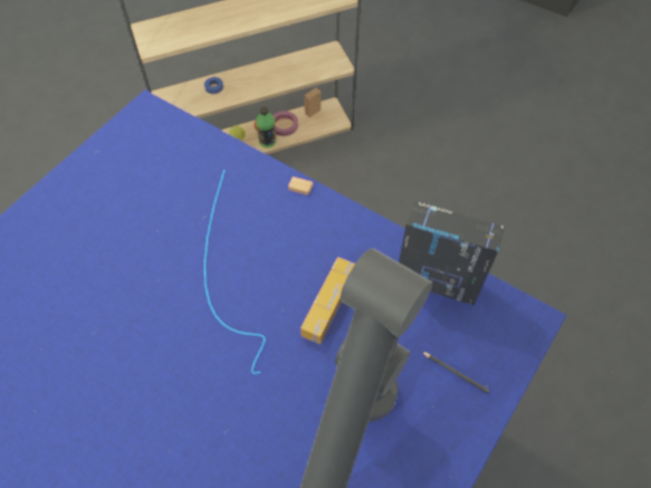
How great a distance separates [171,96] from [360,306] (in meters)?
1.492

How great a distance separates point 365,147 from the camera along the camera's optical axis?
2355 millimetres

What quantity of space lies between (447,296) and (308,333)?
303mm

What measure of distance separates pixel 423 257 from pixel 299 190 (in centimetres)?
37.0

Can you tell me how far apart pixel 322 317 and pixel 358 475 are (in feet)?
0.992

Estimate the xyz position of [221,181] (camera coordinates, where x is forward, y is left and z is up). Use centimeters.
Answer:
(147.6, 24.7, 14.9)

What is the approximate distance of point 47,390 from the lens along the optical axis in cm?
119.6

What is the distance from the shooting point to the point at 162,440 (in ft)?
3.760

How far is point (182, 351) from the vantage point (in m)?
1.243

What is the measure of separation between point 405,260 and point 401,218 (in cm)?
93.9

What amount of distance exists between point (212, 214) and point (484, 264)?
2.018 ft

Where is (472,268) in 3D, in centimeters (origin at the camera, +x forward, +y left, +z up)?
(119.6, -27.8, -4.6)

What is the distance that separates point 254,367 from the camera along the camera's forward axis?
1.225 meters

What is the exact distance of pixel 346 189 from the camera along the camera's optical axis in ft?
7.379

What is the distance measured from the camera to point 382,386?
100.8cm

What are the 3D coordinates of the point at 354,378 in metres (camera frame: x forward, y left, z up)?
(0.870, -0.040, -0.186)

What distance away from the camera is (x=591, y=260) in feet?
6.858

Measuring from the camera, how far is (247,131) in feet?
7.810
